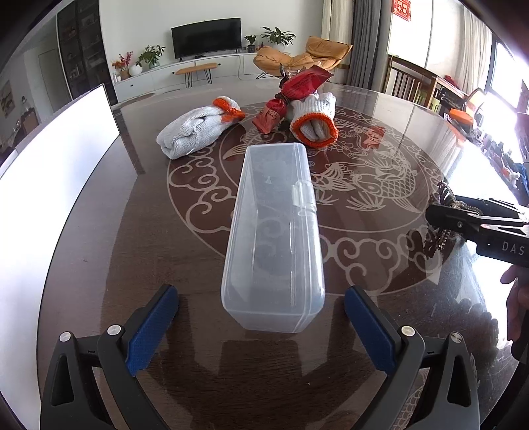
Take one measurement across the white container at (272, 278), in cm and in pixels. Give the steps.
Physical span ≈ 3.2 cm
Edge pixels: (229, 237), (318, 237)
Span in the image = 318 − 229 = 89 px
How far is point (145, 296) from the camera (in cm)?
11.2
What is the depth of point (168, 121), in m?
0.27
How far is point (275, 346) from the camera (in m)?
0.10
